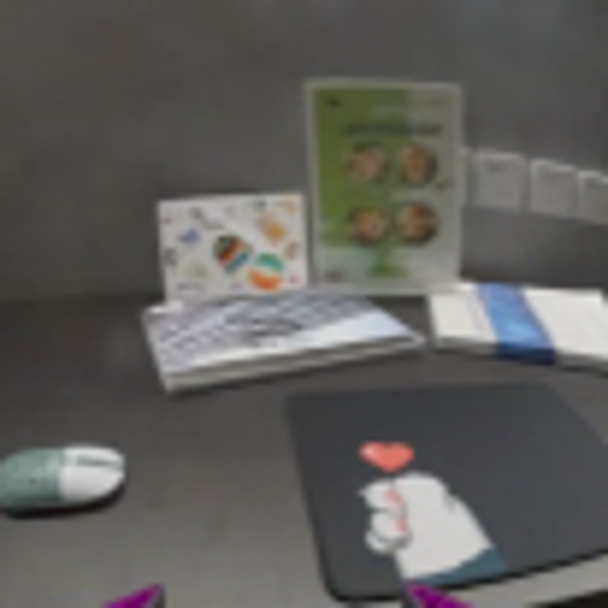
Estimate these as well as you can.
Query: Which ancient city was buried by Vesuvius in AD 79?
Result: Pompeii
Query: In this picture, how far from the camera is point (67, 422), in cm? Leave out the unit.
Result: 44.0
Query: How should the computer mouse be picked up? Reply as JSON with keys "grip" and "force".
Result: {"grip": "across its two long sides", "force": "gentle"}
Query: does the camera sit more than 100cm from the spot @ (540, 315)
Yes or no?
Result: no
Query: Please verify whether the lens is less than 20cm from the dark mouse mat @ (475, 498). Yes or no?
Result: no
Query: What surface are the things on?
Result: They are on a dark, smooth desk or tabletop.
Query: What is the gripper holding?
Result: Nothing
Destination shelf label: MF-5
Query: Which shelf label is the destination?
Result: MF-5
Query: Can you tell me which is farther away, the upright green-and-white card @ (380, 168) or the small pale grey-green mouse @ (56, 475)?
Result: upright green-and-white card
